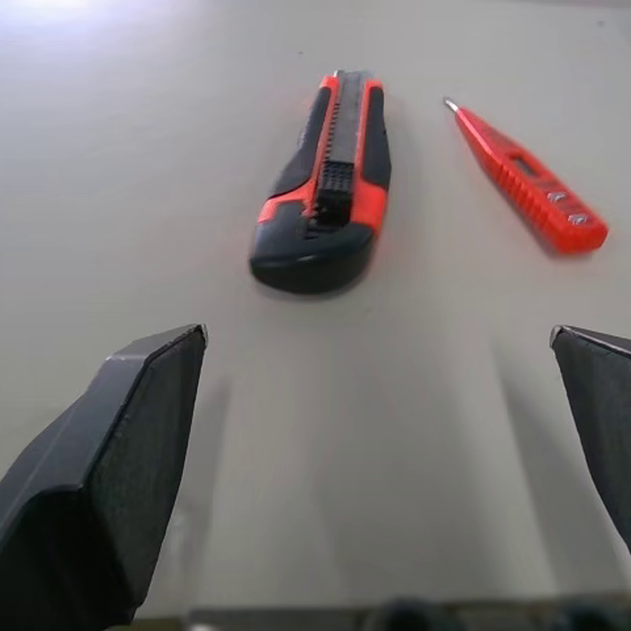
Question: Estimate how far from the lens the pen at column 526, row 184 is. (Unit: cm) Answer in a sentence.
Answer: Relative to the camera, the pen at column 526, row 184 sits at a depth of 18.0 centimeters.

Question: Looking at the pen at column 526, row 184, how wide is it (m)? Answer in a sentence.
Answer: A grasp on the pen at column 526, row 184 requires a jaw opening of about 0.017 meters.

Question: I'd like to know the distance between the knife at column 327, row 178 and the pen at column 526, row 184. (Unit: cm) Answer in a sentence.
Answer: The distance of the knife at column 327, row 178 from the pen at column 526, row 184 is about 7.0 centimeters.

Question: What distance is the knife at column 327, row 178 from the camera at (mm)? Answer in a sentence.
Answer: Seen from the camera, the knife at column 327, row 178 lies at a depth of 167 millimeters.

